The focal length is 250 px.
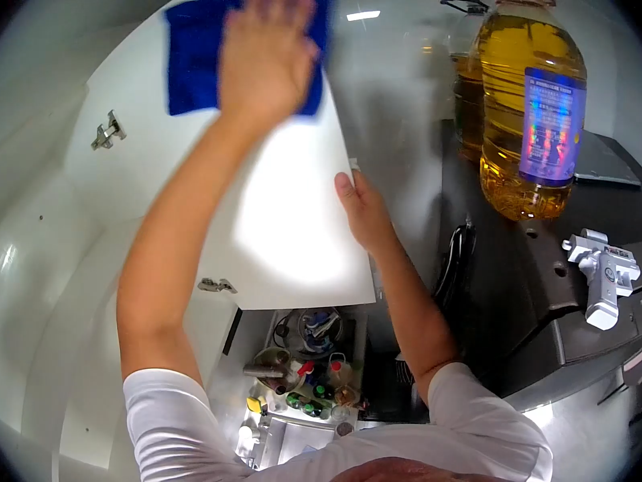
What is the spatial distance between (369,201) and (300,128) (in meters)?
0.144

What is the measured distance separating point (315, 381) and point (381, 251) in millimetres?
1039

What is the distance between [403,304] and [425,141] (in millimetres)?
499

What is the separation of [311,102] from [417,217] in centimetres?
70.3

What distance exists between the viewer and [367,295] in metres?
0.543

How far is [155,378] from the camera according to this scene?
165 millimetres

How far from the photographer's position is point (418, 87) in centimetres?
51.7

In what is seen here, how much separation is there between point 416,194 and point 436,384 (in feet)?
2.086

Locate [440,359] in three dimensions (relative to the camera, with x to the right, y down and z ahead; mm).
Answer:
(201, 198, 347)

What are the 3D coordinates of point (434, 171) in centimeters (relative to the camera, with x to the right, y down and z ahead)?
(35.9, -21.8, 70.3)

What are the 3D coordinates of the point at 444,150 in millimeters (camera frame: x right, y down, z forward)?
(373, -273, 642)

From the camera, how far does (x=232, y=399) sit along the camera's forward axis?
102.6cm

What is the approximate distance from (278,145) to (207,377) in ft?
1.905

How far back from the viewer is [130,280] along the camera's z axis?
0.612 feet

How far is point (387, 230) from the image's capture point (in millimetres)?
363

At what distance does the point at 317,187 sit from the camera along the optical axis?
14.41 inches

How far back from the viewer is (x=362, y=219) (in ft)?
1.152

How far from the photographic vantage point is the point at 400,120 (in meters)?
0.596
